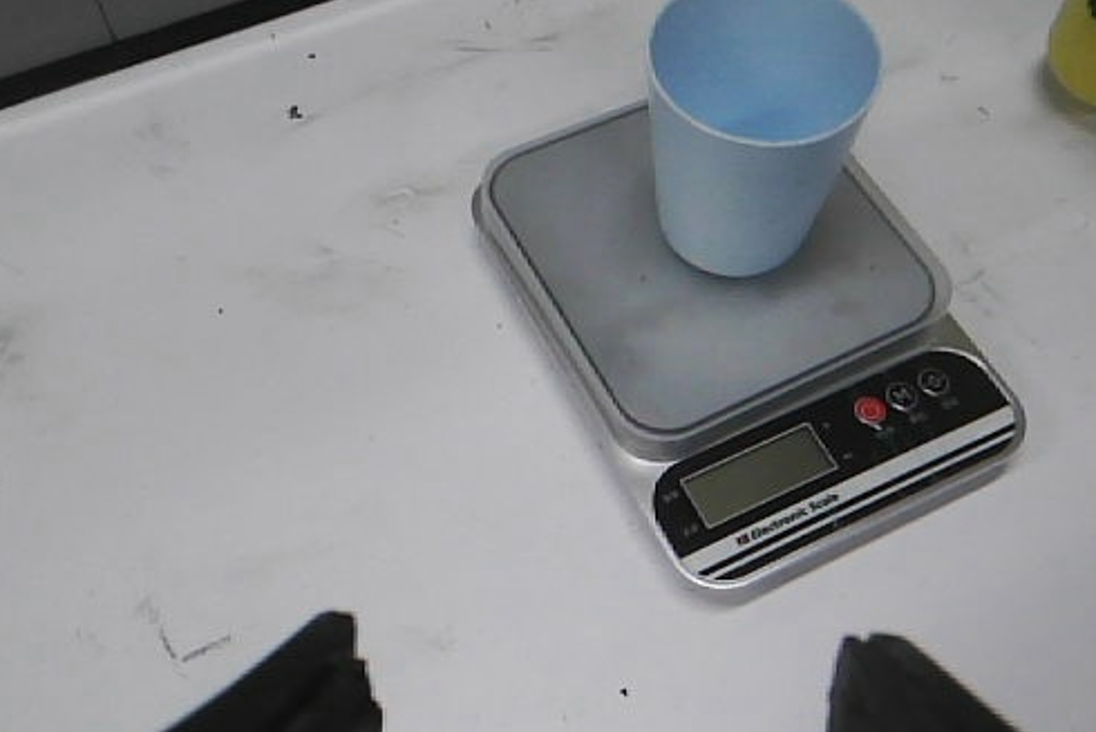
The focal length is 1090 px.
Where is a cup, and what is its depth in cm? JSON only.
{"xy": [766, 63], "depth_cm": 38.6}
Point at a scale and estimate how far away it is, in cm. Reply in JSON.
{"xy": [786, 410], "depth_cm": 40.3}
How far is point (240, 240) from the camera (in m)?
0.46
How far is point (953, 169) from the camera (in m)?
0.49
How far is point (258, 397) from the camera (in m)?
0.42
